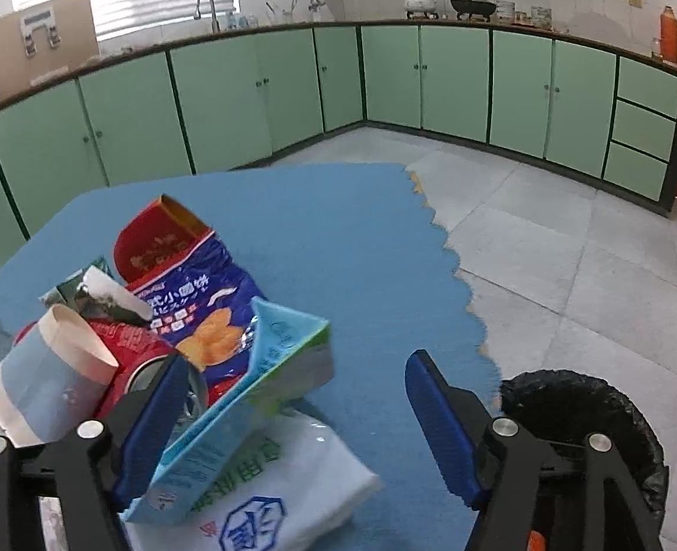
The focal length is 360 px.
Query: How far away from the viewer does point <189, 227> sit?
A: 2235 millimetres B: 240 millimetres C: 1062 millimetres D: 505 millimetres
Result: B
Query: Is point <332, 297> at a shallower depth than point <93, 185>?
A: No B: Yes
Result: B
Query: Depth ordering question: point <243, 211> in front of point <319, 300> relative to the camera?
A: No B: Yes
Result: A
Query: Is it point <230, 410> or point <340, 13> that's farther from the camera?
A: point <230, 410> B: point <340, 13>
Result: B
